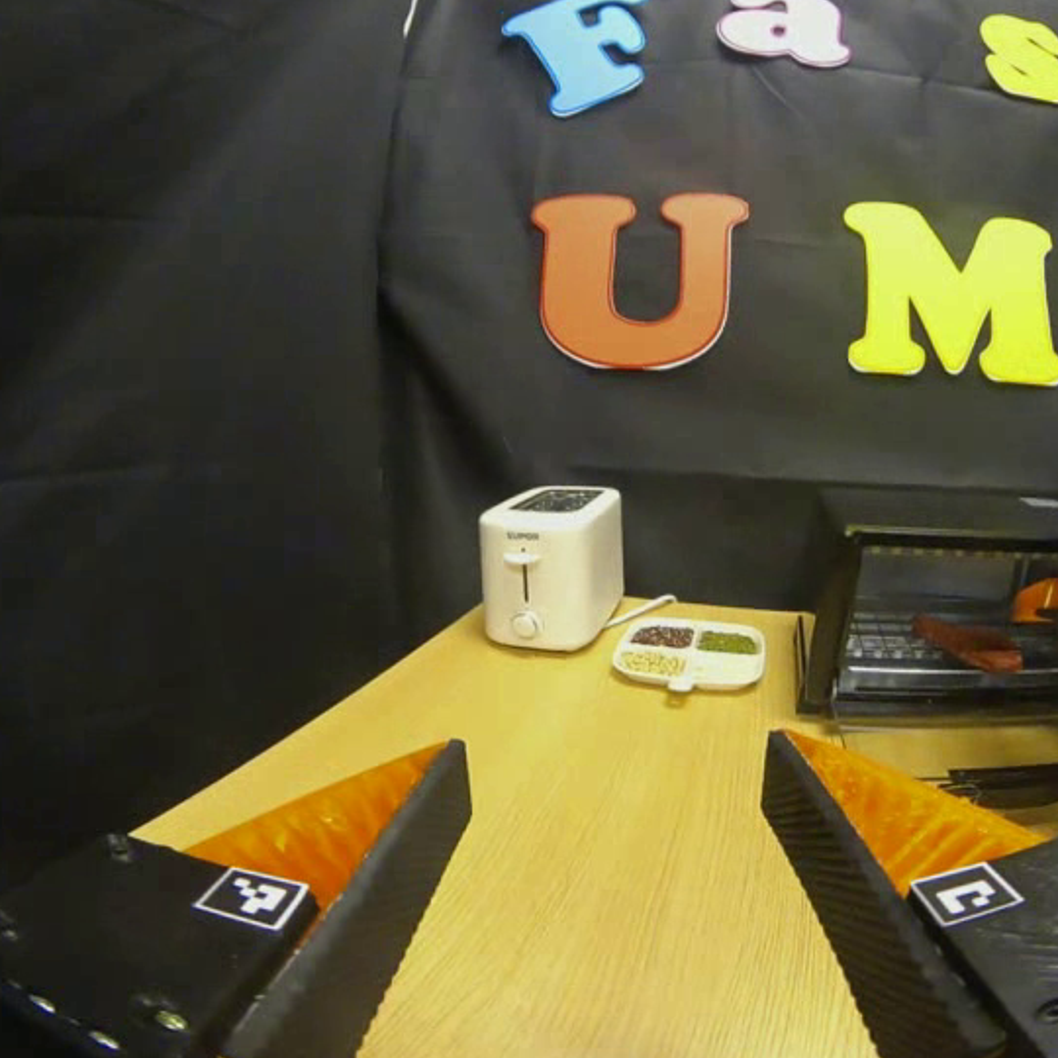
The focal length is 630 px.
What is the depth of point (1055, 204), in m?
0.719
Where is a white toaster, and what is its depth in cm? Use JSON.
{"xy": [555, 524], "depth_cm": 60.4}
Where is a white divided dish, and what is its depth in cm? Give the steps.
Position in the image: (684, 657)
Opposite edges: (615, 648), (765, 664)
Size in pixels = √((765 - 615)² + (664 - 648)²) = 151 px
True size ≈ 15.3 cm
Distance from the camera = focal length · true size / size in pixels = 630 · 15.3 / 151 = 63.8 cm
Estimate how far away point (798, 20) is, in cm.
74.2
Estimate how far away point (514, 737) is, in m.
0.460
